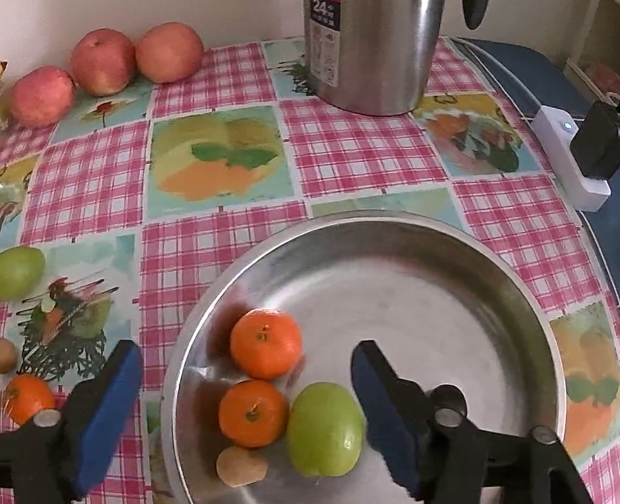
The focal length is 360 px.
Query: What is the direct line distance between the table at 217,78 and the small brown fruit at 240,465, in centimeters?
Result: Approximately 36.1 cm
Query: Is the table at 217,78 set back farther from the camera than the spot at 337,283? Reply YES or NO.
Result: YES
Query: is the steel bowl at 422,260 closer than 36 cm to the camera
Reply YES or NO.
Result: YES
